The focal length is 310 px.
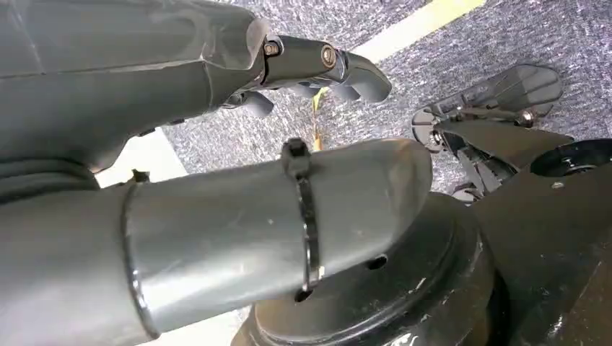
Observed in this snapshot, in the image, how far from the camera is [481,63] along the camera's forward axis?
1.717ft

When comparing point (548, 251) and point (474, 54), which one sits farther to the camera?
point (474, 54)

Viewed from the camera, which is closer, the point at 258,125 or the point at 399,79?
the point at 399,79

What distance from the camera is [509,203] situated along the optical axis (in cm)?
19.0

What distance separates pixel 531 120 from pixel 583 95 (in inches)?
9.95

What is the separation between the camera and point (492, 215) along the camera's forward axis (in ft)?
0.607

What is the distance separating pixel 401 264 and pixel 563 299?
0.221ft

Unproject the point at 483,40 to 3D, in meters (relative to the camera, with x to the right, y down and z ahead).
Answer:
(0.286, -0.222, 0.507)

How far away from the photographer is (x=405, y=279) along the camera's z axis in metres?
0.108

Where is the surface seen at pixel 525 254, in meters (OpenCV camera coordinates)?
(0.102, 0.038, 0.145)

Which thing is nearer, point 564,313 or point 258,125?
point 564,313

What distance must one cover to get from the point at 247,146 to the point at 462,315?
0.861m

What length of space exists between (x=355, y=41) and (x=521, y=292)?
0.583 metres

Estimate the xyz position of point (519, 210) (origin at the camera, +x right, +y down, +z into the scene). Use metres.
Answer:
(0.122, 0.021, 0.180)

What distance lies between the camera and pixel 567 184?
182mm

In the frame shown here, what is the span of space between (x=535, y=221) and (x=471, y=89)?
45.1 centimetres

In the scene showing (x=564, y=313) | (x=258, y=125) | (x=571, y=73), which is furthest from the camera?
(x=258, y=125)

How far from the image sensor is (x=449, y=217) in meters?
0.129

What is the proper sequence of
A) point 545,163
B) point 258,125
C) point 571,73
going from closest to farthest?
point 545,163, point 571,73, point 258,125

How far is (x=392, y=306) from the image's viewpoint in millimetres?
102

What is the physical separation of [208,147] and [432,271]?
0.997 meters

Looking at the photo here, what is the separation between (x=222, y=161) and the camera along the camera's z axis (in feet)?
3.316

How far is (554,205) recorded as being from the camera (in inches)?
6.68
